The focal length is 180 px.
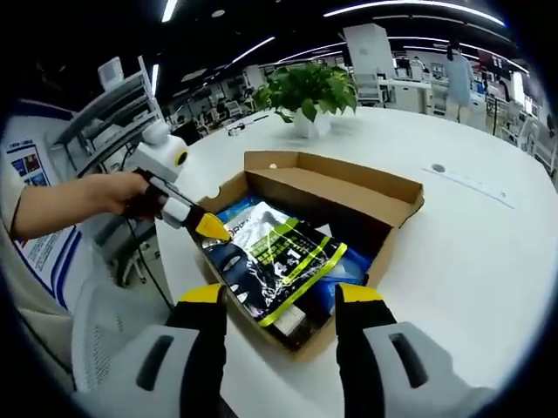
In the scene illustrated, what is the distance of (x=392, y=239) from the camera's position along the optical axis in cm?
14.9

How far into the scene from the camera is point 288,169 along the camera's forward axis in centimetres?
40.8

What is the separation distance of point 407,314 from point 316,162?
348 mm

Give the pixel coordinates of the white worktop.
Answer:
(471,252)

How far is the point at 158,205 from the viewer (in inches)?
7.85

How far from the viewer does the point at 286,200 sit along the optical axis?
0.290 m

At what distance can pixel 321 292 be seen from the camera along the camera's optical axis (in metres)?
0.162

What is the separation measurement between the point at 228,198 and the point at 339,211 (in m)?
0.219

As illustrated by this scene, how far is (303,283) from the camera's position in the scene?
16.0 cm

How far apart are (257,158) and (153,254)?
6.325ft

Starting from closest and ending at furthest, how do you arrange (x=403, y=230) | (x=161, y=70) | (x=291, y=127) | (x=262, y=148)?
(x=403, y=230) → (x=262, y=148) → (x=291, y=127) → (x=161, y=70)

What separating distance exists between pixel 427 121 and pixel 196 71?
6.380 m

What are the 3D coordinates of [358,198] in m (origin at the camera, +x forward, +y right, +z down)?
(0.251, 0.115, -0.010)

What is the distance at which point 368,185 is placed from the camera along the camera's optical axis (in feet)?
1.041

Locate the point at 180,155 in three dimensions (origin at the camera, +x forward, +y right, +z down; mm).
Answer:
(224, -140, -70)

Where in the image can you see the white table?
(471,234)

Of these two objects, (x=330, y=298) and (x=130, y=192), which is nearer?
(x=330, y=298)

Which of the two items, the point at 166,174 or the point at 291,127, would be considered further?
the point at 291,127

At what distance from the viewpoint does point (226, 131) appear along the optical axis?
131.0 cm
